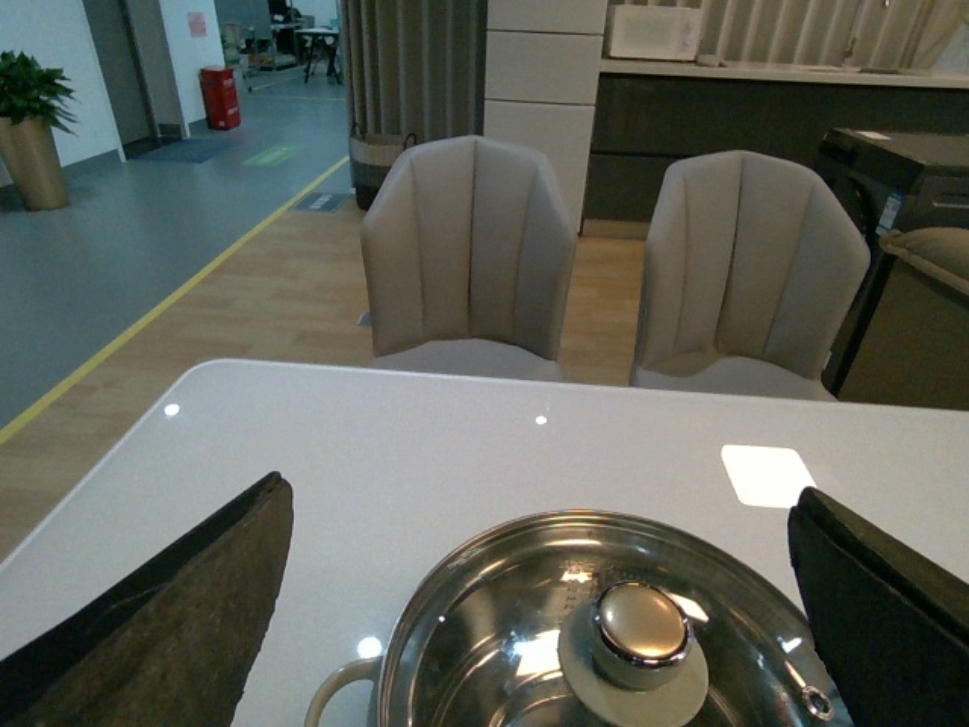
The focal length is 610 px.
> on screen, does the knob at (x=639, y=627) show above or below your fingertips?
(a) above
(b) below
b
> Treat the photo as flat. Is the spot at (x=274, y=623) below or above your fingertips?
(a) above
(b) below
b
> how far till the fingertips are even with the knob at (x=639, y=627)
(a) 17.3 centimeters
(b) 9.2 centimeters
b
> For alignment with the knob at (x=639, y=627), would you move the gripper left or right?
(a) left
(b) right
b
